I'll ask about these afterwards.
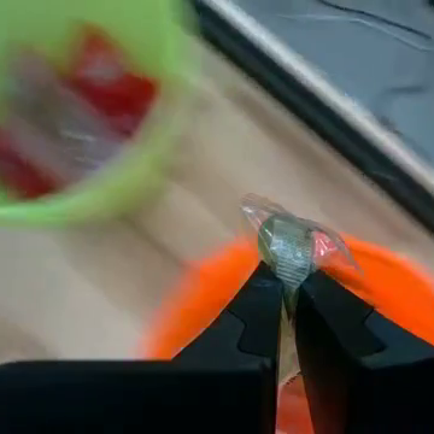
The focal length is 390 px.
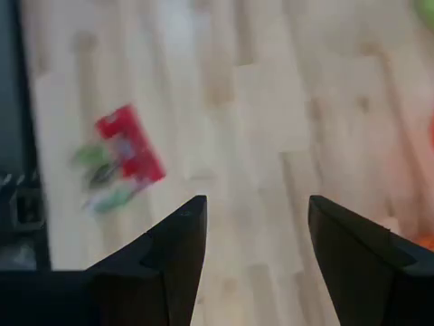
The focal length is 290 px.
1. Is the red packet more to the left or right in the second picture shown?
left
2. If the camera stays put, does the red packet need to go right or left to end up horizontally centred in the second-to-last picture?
right
